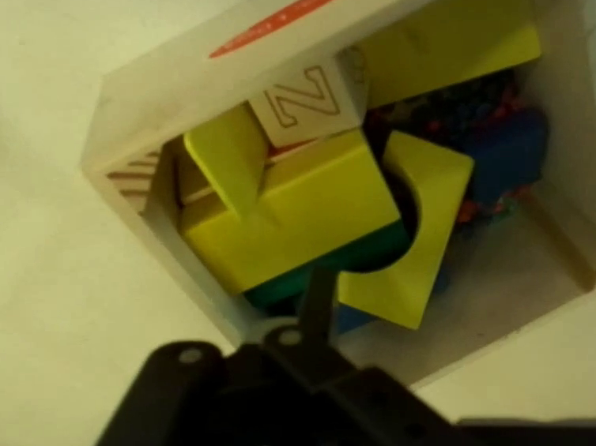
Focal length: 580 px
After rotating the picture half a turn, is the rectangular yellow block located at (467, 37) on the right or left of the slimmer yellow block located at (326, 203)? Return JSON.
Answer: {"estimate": "left"}
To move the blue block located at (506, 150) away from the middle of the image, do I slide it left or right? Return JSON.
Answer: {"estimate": "right"}
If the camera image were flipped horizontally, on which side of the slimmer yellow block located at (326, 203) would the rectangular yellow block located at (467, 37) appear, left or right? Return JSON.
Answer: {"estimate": "left"}
